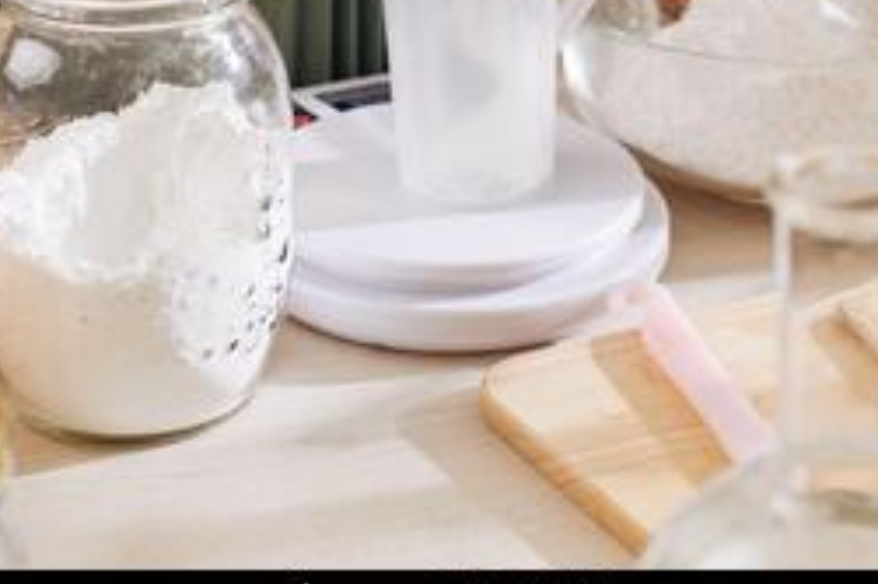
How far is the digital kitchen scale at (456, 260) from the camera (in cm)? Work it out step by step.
Opposite edges: (294, 222), (669, 243)
Actual size ≈ 11.7 cm
Apparent size = sqrt((669 - 294)^2 + (243 - 222)^2) = 376 px
Focal length ≈ 3810 px
Depth = focal length * actual size / apparent size = 3810 * 11.7 / 376 = 118.6 cm
